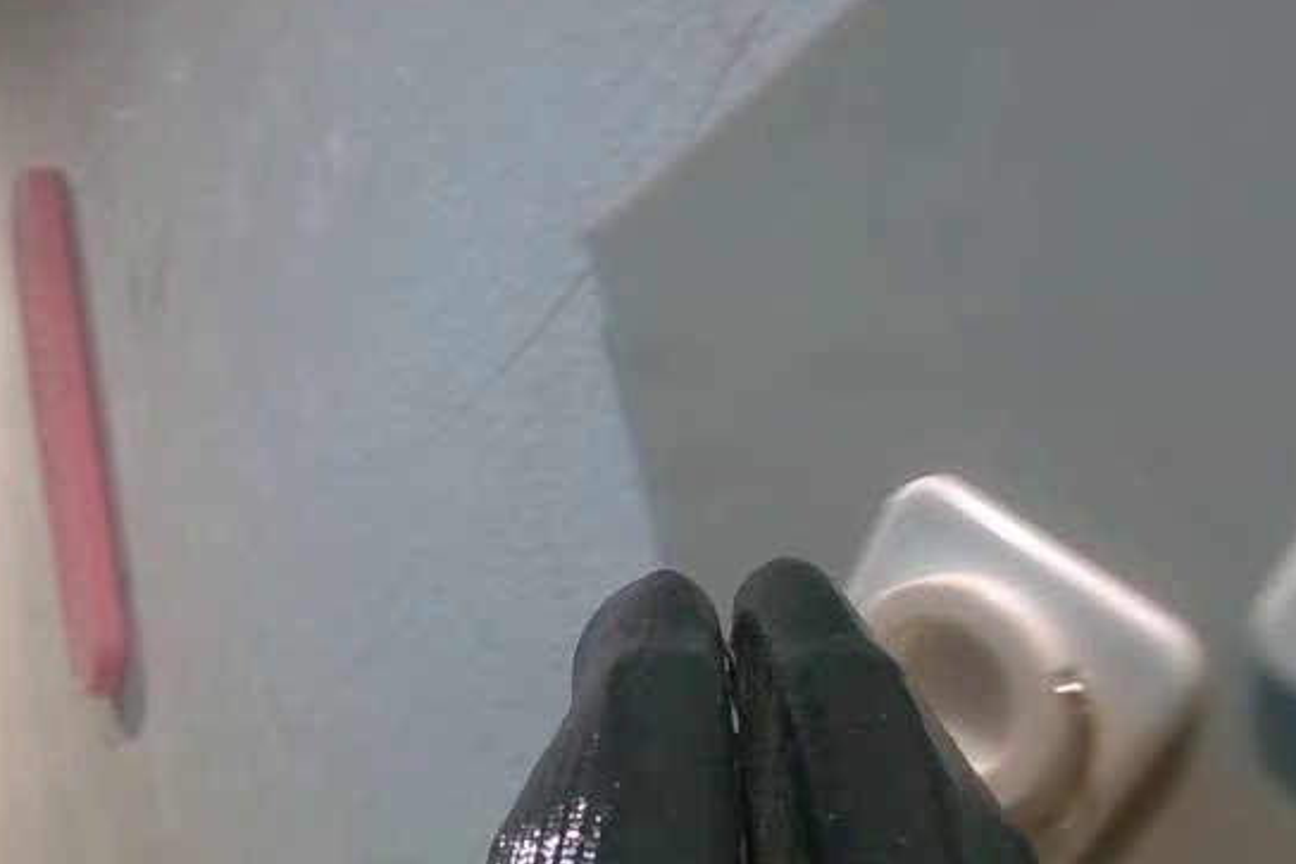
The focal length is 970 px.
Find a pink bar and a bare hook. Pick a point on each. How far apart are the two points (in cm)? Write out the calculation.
Pink bar: pixel (75, 420), depth ≈ 47.3 cm
Bare hook: pixel (980, 670), depth ≈ 11.3 cm
Gap in the image plane ≈ 33.3 cm
Depth gap = 47.3 − 11.3 = 36.0 cm
Total distance = √(gap in the image plane² + depth gap²) = √(33.3² + 36.0²) = 49.0 cm
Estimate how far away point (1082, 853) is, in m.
0.11
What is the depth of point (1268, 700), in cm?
9.7
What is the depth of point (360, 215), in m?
0.25
